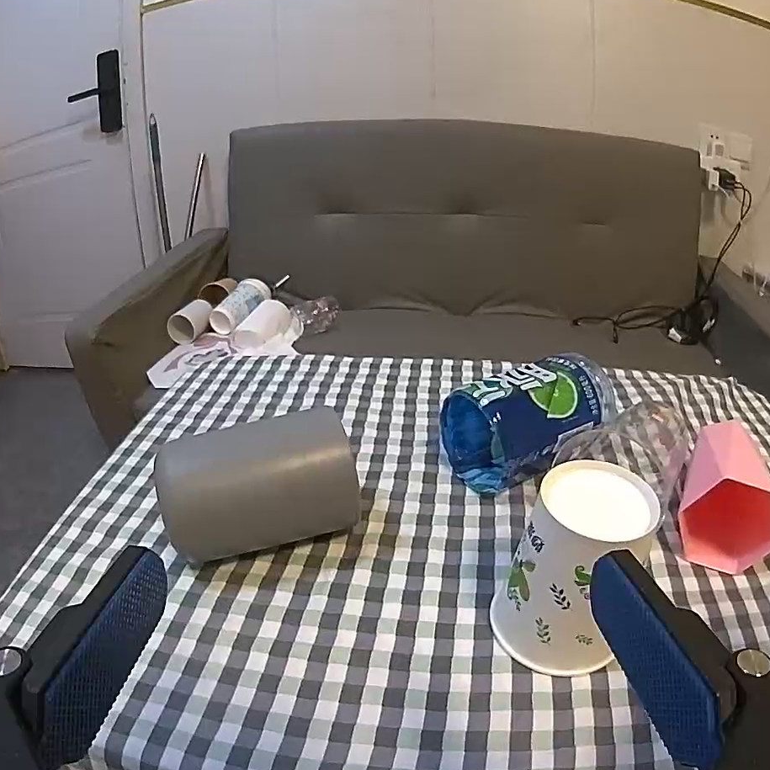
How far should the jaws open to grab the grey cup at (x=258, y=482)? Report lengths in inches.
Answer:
around 2.7 in
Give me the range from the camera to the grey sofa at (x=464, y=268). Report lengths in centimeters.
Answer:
around 114.8 cm
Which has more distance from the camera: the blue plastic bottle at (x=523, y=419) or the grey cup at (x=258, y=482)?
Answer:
the blue plastic bottle
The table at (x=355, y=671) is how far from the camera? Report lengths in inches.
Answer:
around 8.5 in
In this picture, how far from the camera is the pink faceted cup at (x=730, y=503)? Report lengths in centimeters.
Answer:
around 23.3 cm
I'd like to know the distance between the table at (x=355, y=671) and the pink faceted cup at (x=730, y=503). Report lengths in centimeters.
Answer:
around 21.6 cm
